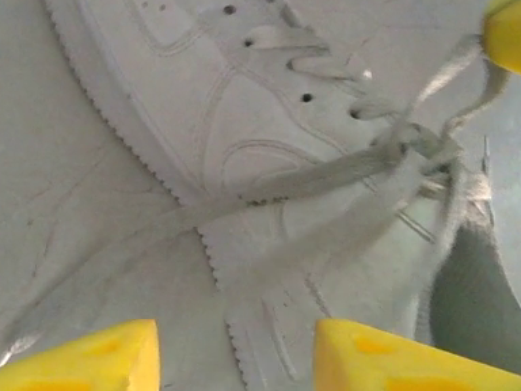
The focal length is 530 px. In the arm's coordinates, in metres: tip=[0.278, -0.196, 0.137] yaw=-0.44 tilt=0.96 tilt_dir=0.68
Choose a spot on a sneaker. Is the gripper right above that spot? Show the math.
Sneaker: pixel (187, 44)
Spot straight below the gripper: (57, 352)
Gap right in the image ~ 0.013 m
Gap up in the image ~ 0.094 m
Image right, in the arm's axes = (cos(yaw), sin(yaw)) = (cos(-0.44), sin(-0.44)) = (0.905, -0.426)
Image up, in the arm's axes = (-sin(yaw), cos(yaw)) = (0.426, 0.905)
Move = gap right * image right + gap up * image up = 0.013 * (0.905, -0.426) + 0.094 * (0.426, 0.905) = (0.052, 0.080) m
Goal = tip + move = (0.278, -0.196) + (0.052, 0.080) = (0.330, -0.116) m
Distance to move = sqrt(0.052**2 + 0.080**2) = 0.095 m
Lined up (within 0.02 m)? 0.095 >= 0.02, so no
